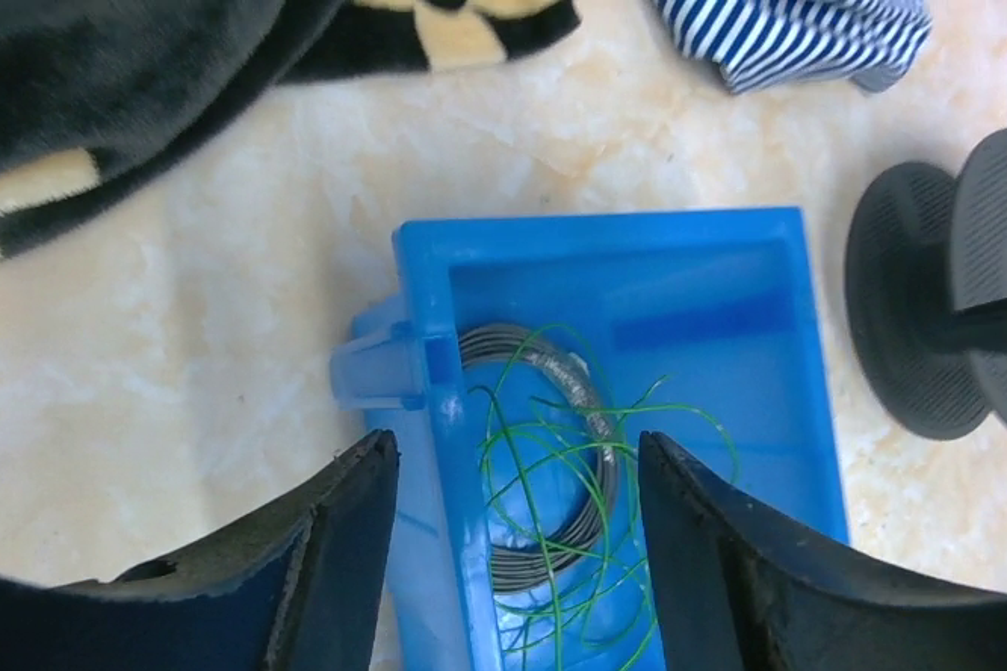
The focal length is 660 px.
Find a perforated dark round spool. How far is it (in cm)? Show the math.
Location: (923, 378)
Endpoints: (890, 170), (929, 436)
Size in pixels = sqrt((929 - 890)**2 + (436 - 170)**2) = 269 px
Actual size ~ 18.5 cm
Distance = focal length * actual size / size in pixels = 660 * 18.5 / 269 = 45.4 cm
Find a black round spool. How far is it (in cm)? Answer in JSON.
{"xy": [989, 235], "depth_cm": 38.1}
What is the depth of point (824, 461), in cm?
23.1
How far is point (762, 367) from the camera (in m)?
0.248
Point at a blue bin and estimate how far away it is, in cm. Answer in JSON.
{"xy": [678, 290], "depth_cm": 28.1}
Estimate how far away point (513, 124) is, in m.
0.311
